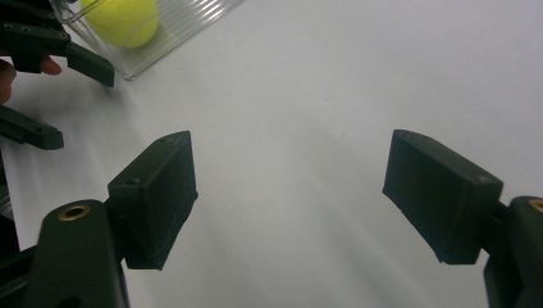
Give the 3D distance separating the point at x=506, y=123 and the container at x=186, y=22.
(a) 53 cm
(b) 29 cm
(b)
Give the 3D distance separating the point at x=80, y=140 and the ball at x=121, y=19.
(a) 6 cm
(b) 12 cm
(b)
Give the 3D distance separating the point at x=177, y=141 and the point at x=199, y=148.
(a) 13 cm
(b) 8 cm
(a)
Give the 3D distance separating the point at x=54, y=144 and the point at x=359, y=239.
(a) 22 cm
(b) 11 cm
(a)
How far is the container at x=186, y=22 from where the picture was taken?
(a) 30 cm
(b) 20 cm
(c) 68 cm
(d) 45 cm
(a)
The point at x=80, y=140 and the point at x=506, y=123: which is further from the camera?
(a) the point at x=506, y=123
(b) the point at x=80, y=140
(b)
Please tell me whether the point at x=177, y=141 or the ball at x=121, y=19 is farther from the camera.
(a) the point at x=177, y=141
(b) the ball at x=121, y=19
(b)
